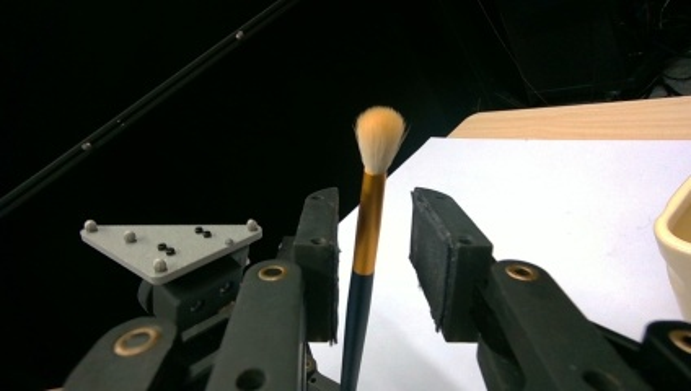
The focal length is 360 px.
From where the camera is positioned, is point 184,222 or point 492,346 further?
point 184,222

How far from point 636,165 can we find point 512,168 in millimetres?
127

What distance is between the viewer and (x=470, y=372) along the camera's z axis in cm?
27.2

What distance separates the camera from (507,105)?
151.2cm

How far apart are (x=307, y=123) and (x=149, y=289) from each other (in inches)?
44.86

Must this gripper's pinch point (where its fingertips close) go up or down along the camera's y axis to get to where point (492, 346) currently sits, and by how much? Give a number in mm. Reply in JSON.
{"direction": "down", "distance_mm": 22}

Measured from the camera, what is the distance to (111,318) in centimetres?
103.7

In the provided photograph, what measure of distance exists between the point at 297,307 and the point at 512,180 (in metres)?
0.416

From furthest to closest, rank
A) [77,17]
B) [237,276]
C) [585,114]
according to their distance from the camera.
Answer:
[77,17] → [585,114] → [237,276]

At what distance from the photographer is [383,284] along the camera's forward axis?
1.350 feet

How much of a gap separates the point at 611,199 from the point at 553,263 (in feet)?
0.275

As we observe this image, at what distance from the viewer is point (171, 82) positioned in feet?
3.381

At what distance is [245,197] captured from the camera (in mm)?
1194

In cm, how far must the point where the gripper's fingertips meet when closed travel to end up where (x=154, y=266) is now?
12.2

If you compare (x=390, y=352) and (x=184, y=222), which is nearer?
(x=390, y=352)

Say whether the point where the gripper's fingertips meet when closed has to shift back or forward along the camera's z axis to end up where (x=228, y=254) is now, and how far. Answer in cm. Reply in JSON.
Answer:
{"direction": "forward", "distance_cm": 9.7}

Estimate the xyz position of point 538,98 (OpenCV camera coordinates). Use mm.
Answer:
(838, -416, 1521)

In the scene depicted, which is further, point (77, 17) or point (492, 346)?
point (77, 17)

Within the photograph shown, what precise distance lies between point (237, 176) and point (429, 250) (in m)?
1.148

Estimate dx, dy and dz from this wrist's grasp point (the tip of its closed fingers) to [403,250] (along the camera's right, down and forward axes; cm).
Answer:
(6.4, 6.2, 32.8)

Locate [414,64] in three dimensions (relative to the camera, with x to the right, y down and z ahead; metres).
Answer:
(0.298, -0.554, 1.500)

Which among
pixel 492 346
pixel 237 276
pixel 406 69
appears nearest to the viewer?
pixel 492 346

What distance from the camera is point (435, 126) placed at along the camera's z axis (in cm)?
161.2

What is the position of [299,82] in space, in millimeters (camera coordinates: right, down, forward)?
(-160, -395, 1243)

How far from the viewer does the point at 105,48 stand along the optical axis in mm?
951

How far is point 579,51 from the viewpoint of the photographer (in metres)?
1.346

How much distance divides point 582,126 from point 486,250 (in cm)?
47.9
